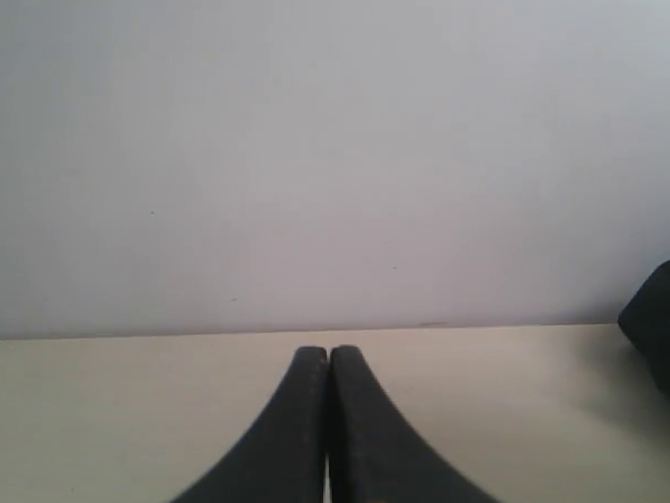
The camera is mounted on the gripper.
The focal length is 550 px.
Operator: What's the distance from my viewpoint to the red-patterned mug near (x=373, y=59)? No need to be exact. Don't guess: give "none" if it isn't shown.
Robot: none
Operator: Distance of point (x=402, y=388) from the lens? No need to be exact.
Robot: 23 inches.
Operator: Point to the table, then give the depth in inches. Don't guess: give "none" if it isn't shown.
Robot: (x=116, y=411), 22 inches
Operator: Say the depth of point (x=146, y=148). No need to be exact.
Robot: 26 inches.
